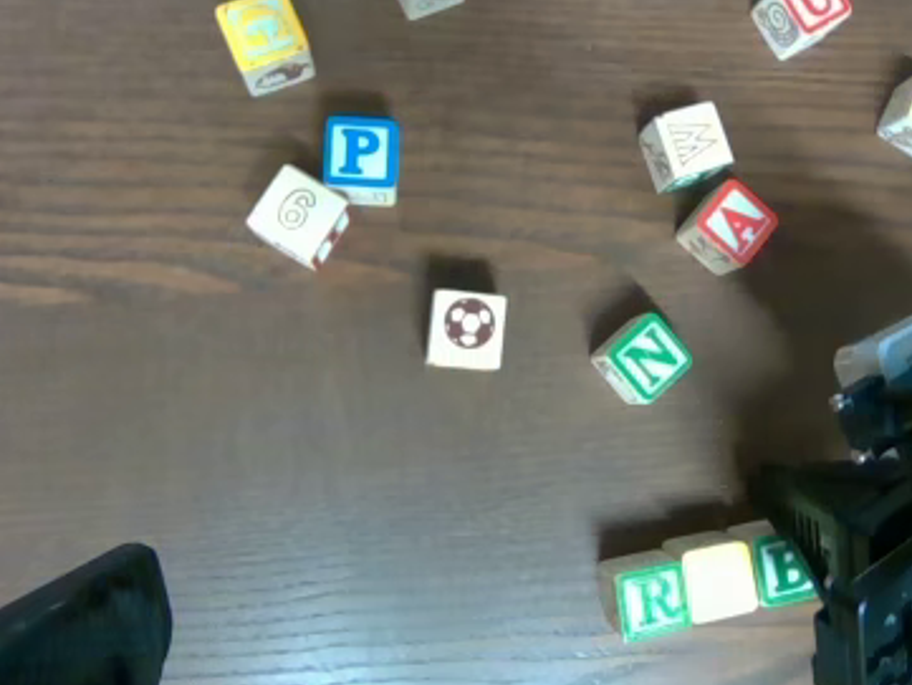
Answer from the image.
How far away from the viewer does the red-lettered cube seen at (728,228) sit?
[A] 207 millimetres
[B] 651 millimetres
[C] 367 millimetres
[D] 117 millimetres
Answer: C
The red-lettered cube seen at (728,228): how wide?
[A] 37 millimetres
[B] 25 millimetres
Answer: A
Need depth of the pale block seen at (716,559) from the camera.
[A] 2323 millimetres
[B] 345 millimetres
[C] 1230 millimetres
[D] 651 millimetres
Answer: B
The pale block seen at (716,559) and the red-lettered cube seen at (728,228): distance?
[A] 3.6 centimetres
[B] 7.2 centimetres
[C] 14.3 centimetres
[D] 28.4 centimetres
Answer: C
